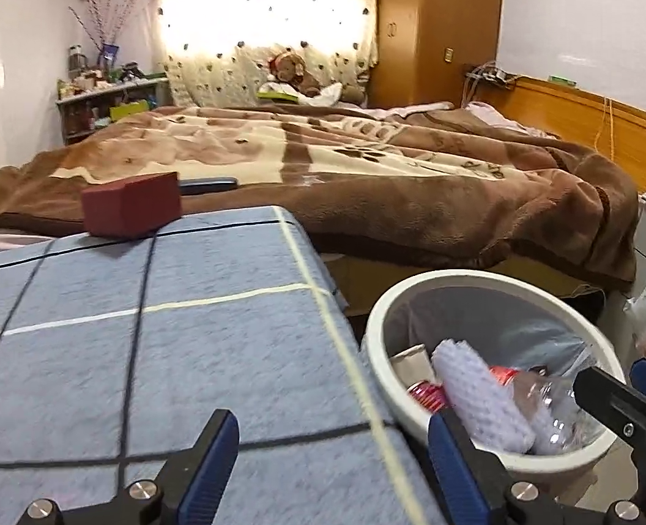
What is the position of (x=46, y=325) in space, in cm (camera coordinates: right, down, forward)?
(-26.0, 4.8, 28.0)

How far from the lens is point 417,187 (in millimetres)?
733

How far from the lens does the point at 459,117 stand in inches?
65.63

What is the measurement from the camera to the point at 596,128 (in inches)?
46.28

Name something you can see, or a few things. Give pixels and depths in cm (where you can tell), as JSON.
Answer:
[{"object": "white bin", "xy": [460, 279], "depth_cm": 37.0}, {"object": "brown blanket", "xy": [337, 172]}, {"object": "red can", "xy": [426, 393], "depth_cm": 27.4}, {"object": "white foam net sleeve", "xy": [478, 399]}, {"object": "clear plastic bottle", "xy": [539, 393]}, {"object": "dark red box", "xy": [133, 212], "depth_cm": 40.5}]

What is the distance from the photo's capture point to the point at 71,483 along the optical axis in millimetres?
158

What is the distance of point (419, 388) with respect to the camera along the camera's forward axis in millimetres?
280

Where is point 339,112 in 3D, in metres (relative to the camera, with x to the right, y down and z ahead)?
(0.072, -0.718, 1.693)

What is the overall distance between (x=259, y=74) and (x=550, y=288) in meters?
2.373

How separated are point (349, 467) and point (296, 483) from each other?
0.105ft

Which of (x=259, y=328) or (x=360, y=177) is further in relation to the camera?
(x=360, y=177)

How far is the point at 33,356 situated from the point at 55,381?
4.9 centimetres

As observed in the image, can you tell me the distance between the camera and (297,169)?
866mm

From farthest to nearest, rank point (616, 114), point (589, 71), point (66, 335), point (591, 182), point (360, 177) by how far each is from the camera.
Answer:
point (589, 71) → point (616, 114) → point (591, 182) → point (360, 177) → point (66, 335)

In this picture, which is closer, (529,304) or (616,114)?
(529,304)

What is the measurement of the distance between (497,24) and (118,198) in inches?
92.98

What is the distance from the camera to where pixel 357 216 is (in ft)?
2.204

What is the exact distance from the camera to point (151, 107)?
2044 mm
